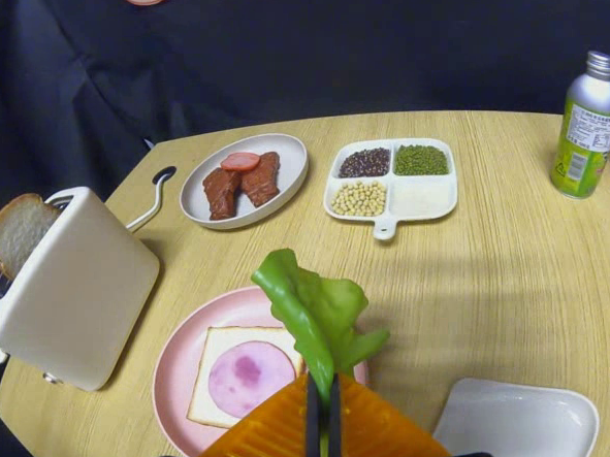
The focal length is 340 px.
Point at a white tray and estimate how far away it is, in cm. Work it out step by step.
Position in the image: (405, 187)
Edges: (325, 189), (456, 189)
Size in pixels = 456 − 325 = 131 px
Physical size ≈ 16.3 cm
Depth = focal length × physical size / size in pixels = 340 × 16.3 / 131 = 42.3 cm
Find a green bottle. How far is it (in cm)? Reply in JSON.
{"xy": [592, 106], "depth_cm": 22.3}
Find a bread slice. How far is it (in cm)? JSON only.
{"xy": [221, 336], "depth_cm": 29.6}
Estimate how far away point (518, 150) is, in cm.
40.5
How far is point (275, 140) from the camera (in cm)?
54.0
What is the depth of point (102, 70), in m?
0.725
